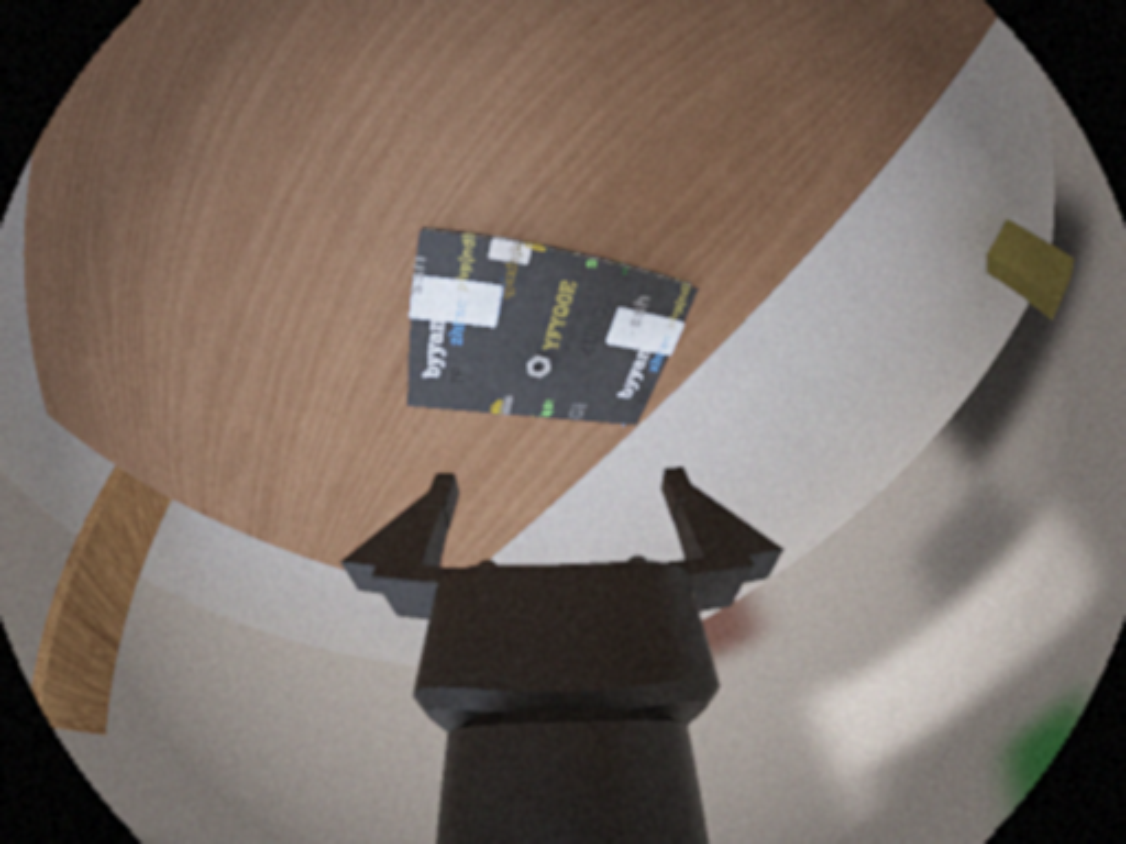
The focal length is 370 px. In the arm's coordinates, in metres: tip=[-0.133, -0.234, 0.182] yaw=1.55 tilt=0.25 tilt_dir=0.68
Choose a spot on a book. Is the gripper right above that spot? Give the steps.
Book: at (544, 313)
Going straight down, the gripper lands at: (518, 307)
Offset right in the picture ≈ 0.018 m
Offset up in the picture ≈ -0.007 m
Picture right, in the arm's axes = (cos(yaw), sin(yaw)) = (cos(1.55), sin(1.55)) = (0.021, 1.000)
Picture up, in the arm's axes = (-sin(yaw), cos(yaw)) = (-1.000, 0.021)
Move = offset right · picture right + offset up · picture up = 0.018 · (0.021, 1.000) + (-0.007) · (-1.000, 0.021) = (0.007, 0.018) m
Target = tip + move = (-0.133, -0.234) + (0.007, 0.018) = (-0.126, -0.216) m
Distance to move = √(0.007² + 0.018²) = 0.019 m
Lined up (within 0.02 m)? 0.019 < 0.02, so yes
